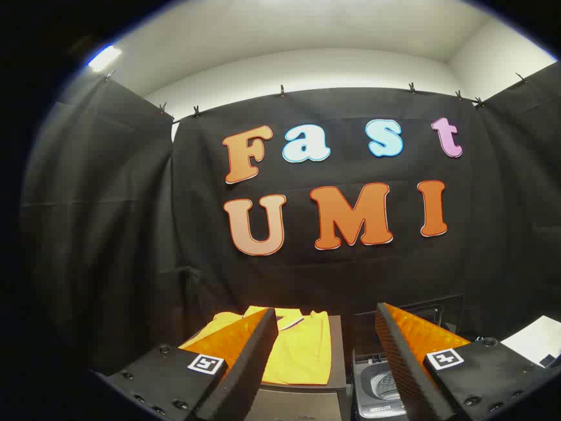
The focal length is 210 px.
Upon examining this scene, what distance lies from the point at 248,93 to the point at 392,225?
4.006 ft

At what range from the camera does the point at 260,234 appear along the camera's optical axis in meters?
0.995

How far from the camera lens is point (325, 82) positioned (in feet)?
3.399

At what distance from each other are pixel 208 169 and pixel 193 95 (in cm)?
76.4

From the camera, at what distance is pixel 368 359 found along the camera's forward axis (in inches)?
17.60

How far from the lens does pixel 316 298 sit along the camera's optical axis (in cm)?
91.8

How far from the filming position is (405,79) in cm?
94.2

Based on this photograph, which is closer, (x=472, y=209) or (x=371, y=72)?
(x=472, y=209)

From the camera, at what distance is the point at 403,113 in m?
0.897

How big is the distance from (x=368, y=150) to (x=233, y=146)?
0.702 meters

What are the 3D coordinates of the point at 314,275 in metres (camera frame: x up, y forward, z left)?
(-0.351, 0.930, -0.149)

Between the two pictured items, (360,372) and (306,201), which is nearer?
(360,372)

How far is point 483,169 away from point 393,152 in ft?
2.073

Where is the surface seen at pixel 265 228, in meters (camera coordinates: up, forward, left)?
(-0.096, 0.991, 0.076)

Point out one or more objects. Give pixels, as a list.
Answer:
- yellow garment (299,353)
- low grey box-like stand (294,413)
- small toy-sized washing machine (379,388)

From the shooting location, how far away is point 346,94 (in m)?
0.973

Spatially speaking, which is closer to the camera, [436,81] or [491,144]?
[491,144]

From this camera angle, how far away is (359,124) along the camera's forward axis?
938 mm
